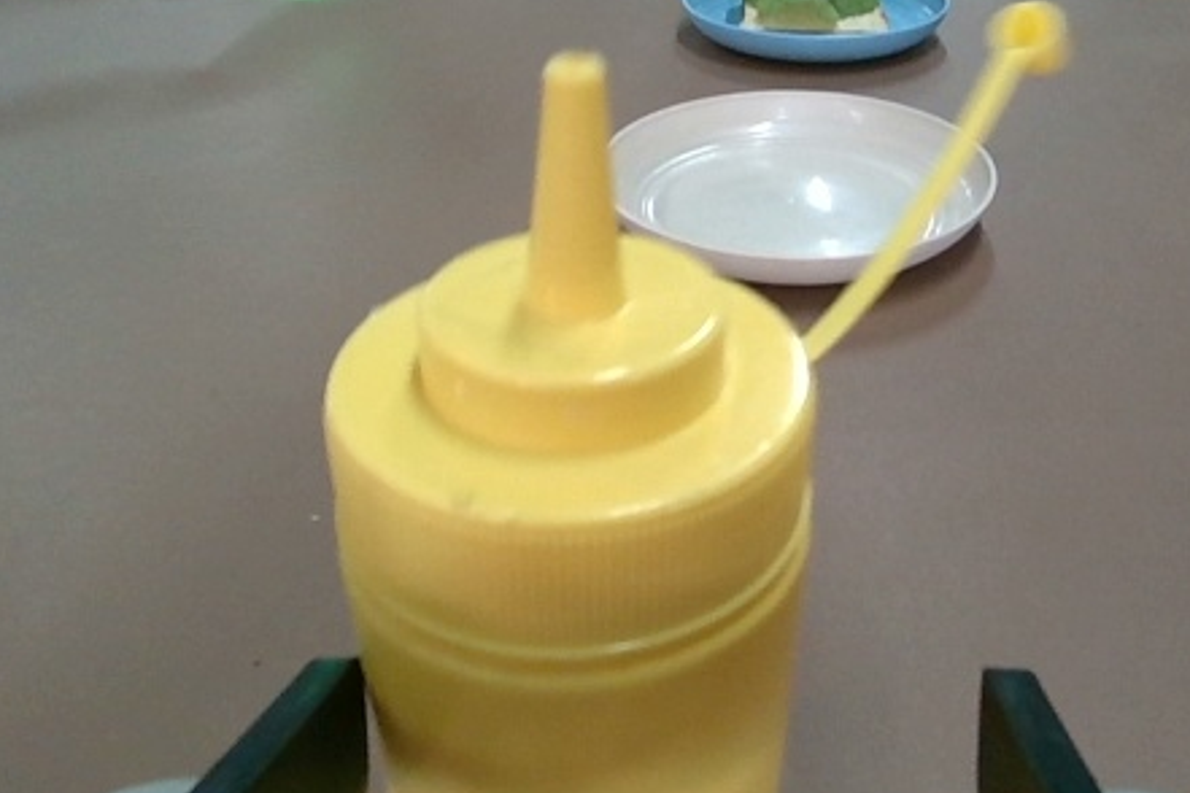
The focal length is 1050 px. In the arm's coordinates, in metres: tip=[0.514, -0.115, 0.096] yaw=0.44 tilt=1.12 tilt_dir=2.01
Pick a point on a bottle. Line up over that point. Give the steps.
Bottle: pixel (570, 548)
Spot straight below the gripper: (682, 689)
Gap right in the picture ≈ -0.008 m
Gap up in the picture ≈ -0.028 m (as if seen from straight overhead; perspective puts the point's pixel above the landing spot)
Picture right, in the arm's axes = (cos(yaw), sin(yaw)) = (cos(0.44), sin(0.44)) = (0.905, 0.426)
Picture up, in the arm's axes = (-sin(yaw), cos(yaw)) = (-0.426, 0.905)
Move = gap right × picture right + gap up × picture up = -0.008 × (0.905, 0.426) + (-0.028) × (-0.426, 0.905) = (0.005, -0.029) m
Target = tip + move = (0.514, -0.115) + (0.005, -0.029) = (0.519, -0.144) m
Length of the move = √(0.005² + (-0.029)²) = 0.029 m
Lined up before the move (within 0.02 m)? 0.029 ≥ 0.02, so no
